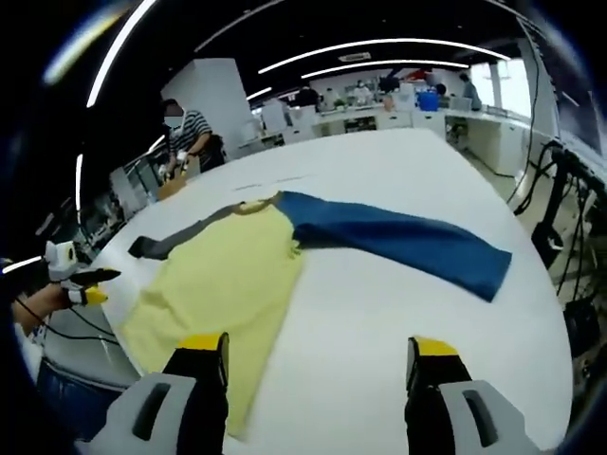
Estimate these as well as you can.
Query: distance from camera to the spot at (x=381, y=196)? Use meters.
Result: 0.345
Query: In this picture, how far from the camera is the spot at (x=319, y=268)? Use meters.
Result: 0.245
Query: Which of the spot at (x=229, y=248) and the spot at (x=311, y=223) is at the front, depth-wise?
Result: spot at (x=311, y=223)
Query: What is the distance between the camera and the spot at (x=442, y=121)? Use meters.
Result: 1.582
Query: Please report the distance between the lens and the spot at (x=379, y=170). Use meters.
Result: 0.445
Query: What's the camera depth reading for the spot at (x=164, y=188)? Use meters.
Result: 1.118
